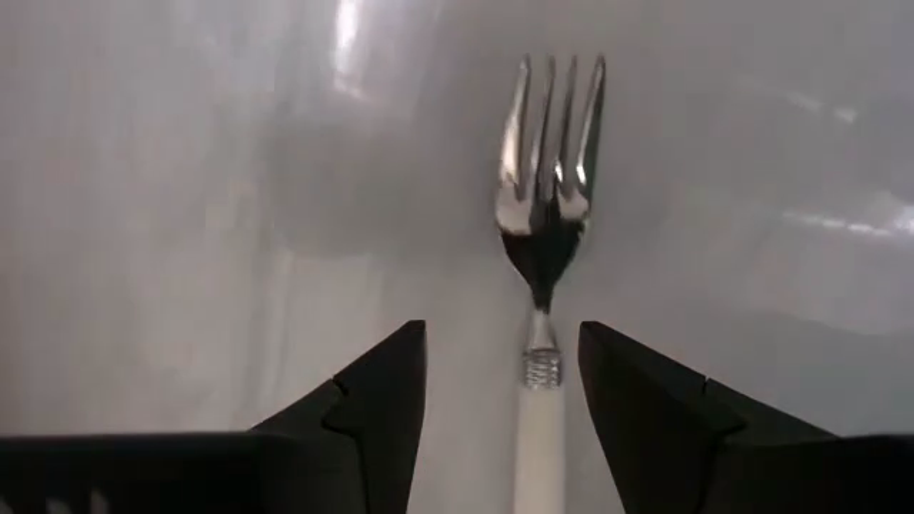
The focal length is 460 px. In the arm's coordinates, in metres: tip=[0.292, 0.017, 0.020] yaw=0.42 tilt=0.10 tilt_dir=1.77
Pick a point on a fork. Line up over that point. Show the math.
Fork: at (547, 186)
Spot straight below the gripper: (491, 296)
Gap right in the image ~ 0.015 m
Gap up in the image ~ 0.034 m
Image right, in the arm's axes = (cos(yaw), sin(yaw)) = (cos(0.42), sin(0.42)) = (0.913, 0.408)
Image up, in the arm's axes = (-sin(yaw), cos(yaw)) = (-0.408, 0.913)
Move = gap right * image right + gap up * image up = 0.015 * (0.913, 0.408) + 0.034 * (-0.408, 0.913) = (0.000, 0.037) m
Target = tip + move = (0.292, 0.017) + (0.000, 0.037) = (0.292, 0.054) m
Distance to move = sqrt(0.000**2 + 0.037**2) = 0.037 m
Lined up before moving (within 0.02 m)? 0.037 >= 0.02, so no
